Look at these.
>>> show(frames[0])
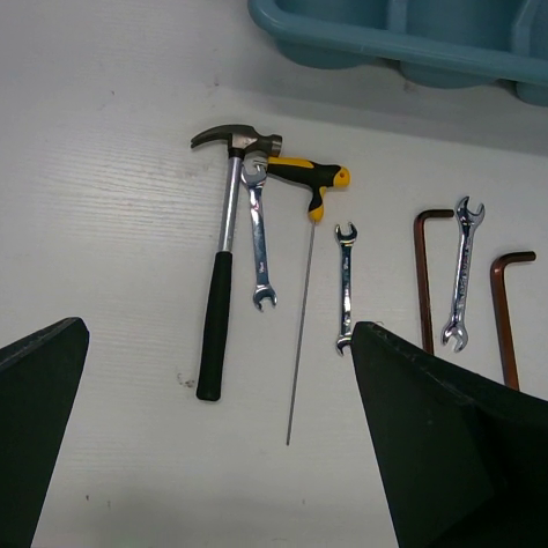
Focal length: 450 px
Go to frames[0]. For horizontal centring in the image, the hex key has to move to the left.
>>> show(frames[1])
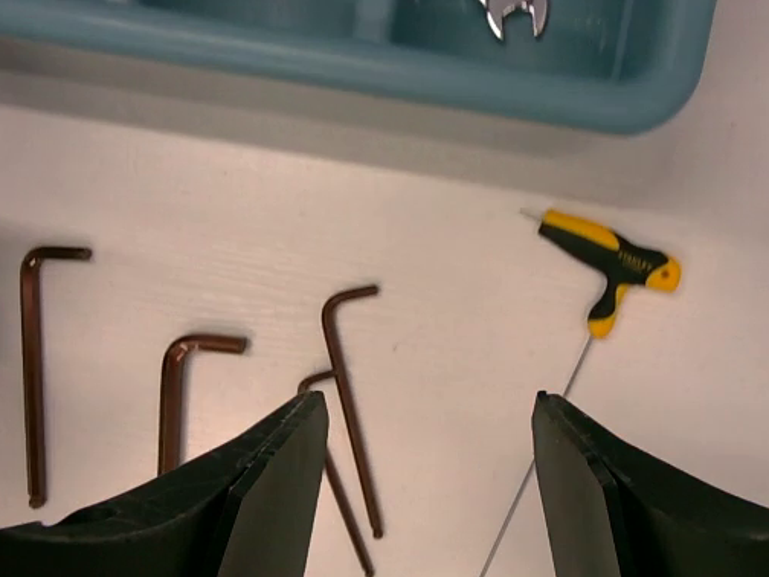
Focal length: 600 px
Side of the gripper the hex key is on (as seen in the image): left
